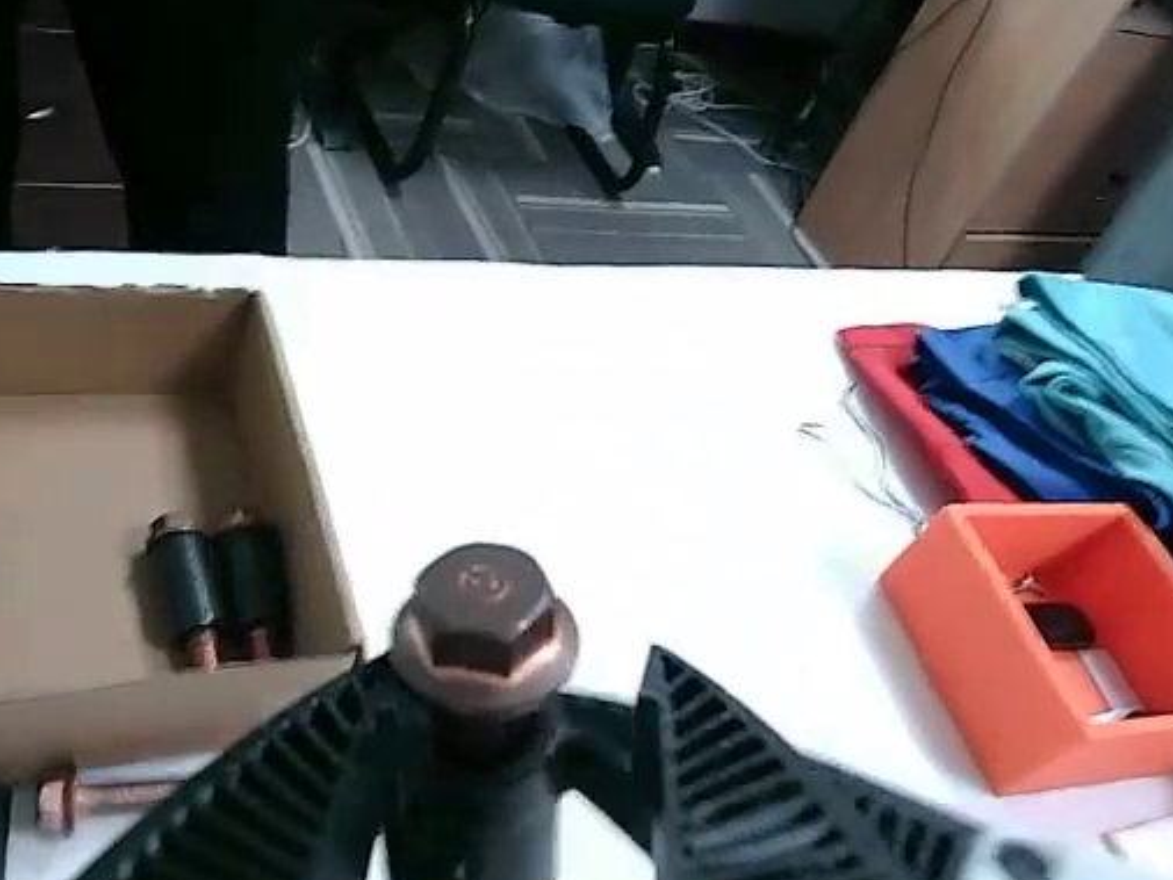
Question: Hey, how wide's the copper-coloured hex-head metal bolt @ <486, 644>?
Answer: 0.8 inches.

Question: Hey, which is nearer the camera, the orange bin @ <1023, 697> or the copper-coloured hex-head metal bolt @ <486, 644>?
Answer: The copper-coloured hex-head metal bolt.

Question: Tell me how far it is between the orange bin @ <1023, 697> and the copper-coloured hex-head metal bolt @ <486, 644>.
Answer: 12.9 inches.

